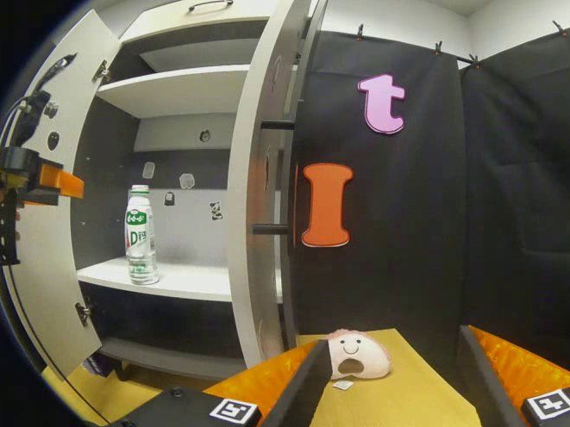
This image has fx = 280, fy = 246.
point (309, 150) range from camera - 102.6 centimeters.
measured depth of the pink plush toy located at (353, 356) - 64.6 centimeters.
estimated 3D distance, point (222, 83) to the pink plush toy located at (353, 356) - 84.8 centimeters.
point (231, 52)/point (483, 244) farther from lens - Point (483, 244).
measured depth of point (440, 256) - 100.1 centimeters.
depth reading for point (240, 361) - 56.8 centimeters.
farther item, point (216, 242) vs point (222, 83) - Point (216, 242).
